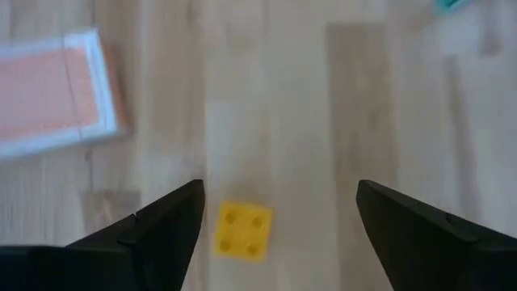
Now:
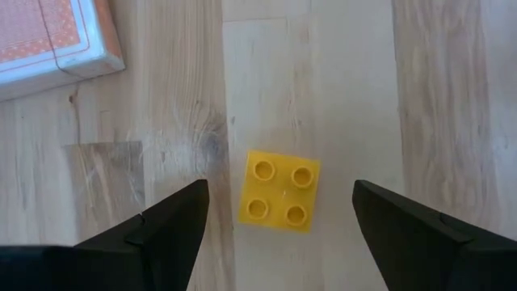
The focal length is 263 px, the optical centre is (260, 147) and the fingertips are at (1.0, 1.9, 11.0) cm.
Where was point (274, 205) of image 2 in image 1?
[238, 243]
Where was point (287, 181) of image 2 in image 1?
[247, 226]
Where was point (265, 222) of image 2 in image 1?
[232, 255]
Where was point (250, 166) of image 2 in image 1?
[222, 215]
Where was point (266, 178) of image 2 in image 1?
[232, 224]
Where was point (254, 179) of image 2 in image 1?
[224, 225]
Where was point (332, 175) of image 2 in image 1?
[283, 219]
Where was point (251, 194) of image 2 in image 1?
[222, 235]
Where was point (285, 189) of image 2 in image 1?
[246, 231]
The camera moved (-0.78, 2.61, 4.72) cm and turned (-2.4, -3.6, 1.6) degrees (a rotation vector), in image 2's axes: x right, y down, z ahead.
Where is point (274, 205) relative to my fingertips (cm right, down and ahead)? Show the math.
In image 1: (238, 243)
Lens distortion: small
Without the rotation = (238, 243) rotated by (2.4, 3.6, -1.6) degrees = (257, 231)
Parallax in y = 231 - 205 = 26 px
Pixels from centre = 231 - 147 = 84 px
Depth = (focal length * move down - pixels from centre * move ahead) / parallax = (263 * 2.61 - 84 * 4.72) / 26 = (686.43 - 396.48) / 26 = 289.95 / 26 = 11.2 cm
Right of the camera = (x - centre x) * depth / focal length = (274 - 260) * 11.2 / 263 = 0.6 cm
Down from the camera = (y - centre y) * depth / focal length = (205 - 147) * 11.2 / 263 = 2.5 cm
Offset = (right, down, depth) - fingertips = (0.6, 2.5, 11.2) - (1.0, 1.9, 11.0) = (-0.4, 0.6, 0.2) cm
Between the fingers? yes
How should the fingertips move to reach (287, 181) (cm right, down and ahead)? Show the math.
In image 1: (247, 226)
Lens distortion: small
Without the rotation = (247, 226) rotated by (2.4, 3.6, -1.6) degrees = (266, 214)
Parallax in y = 214 - 181 = 33 px
Pixels from centre = 214 - 147 = 67 px
Depth = (focal length * move down - pixels from centre * move ahead) / parallax = (263 * 2.61 - 67 * 4.72) / 33 = (686.43 - 316.24) / 33 = 370.19 / 33 = 11.2 cm
Right of the camera = (x - centre x) * depth / focal length = (287 - 260) * 11.2 / 263 = 1.1 cm
Down from the camera = (y - centre y) * depth / focal length = (181 - 147) * 11.2 / 263 = 1.4 cm
Offset = (right, down, depth) - fingertips = (1.1, 1.4, 11.2) - (1.0, 1.9, 11.0) = (0.1, -0.5, 0.2) cm
Between the fingers? yes
